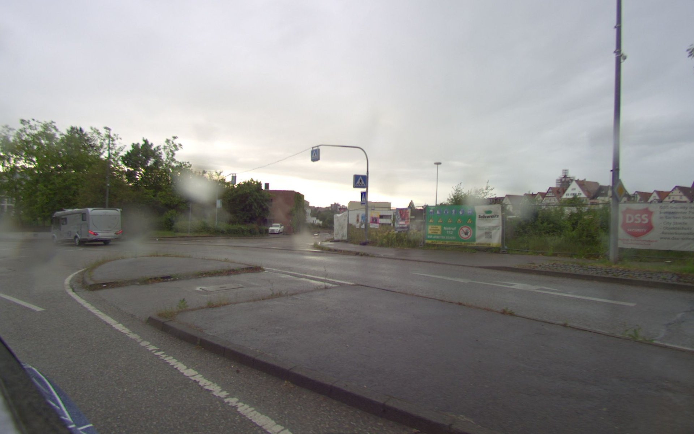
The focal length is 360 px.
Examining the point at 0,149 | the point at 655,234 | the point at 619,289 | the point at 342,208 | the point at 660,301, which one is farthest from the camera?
the point at 0,149

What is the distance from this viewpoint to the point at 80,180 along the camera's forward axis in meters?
40.9

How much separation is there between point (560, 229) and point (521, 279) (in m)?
9.71

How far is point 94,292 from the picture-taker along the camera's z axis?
26.3 ft

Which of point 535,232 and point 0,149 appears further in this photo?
point 0,149

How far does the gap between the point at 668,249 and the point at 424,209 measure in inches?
339

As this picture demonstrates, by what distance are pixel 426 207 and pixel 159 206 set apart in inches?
1514

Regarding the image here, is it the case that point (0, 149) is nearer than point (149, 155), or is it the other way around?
point (149, 155)

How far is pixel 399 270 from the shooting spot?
10.4 meters

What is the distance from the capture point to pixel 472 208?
15399mm

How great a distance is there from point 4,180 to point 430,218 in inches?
2131

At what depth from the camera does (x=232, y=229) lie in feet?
125

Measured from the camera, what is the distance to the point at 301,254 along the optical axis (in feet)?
53.9

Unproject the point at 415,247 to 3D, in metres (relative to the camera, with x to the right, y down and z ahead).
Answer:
(3.40, 1.44, 16.69)

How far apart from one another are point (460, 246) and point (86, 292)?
13260 millimetres

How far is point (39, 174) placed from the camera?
4229 cm

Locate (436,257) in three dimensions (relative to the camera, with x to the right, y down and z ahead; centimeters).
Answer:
(367, 155, 1388)

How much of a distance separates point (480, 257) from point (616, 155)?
5435 mm

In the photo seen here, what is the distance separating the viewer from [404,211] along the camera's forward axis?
17530 mm

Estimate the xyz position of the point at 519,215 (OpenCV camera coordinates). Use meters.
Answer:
(8.42, -0.02, 17.09)

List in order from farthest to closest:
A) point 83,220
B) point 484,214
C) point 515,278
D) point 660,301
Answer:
point 83,220 > point 484,214 > point 515,278 > point 660,301

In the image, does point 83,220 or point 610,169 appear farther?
point 83,220

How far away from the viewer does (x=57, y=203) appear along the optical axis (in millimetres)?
39711
